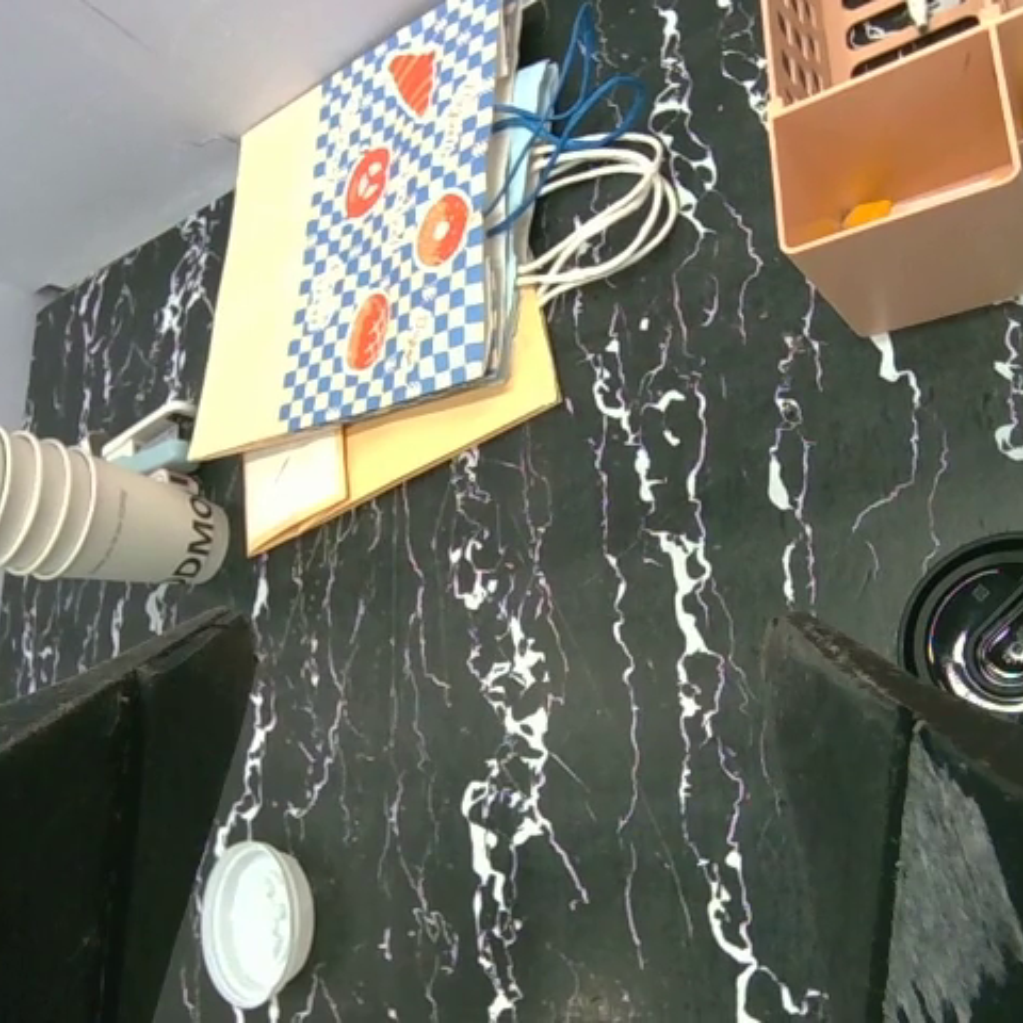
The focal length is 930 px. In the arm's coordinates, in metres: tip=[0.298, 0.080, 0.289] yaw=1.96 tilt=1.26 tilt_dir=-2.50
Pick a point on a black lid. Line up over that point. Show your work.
Black lid: pixel (1015, 638)
Where the gripper would land: (948, 732)
Error right in the picture ≈ 0.034 m
Error up in the picture ≈ 0.030 m
Picture right, in the arm's axes = (cos(yaw), sin(yaw)) = (cos(1.96), sin(1.96)) = (-0.379, 0.925)
Picture up, in the arm's axes = (-sin(yaw), cos(yaw)) = (-0.925, -0.379)
Move = error right × picture right + error up × picture up = 0.034 × (-0.379, 0.925) + 0.030 × (-0.925, -0.379) = (-0.041, 0.020) m
Target = tip + move = (0.298, 0.080) + (-0.041, 0.020) = (0.257, 0.100) m
Distance to move = √((-0.041)² + 0.020²) = 0.046 m
Lined up before the move (within 0.02 m)? 0.046 ≥ 0.02, so no
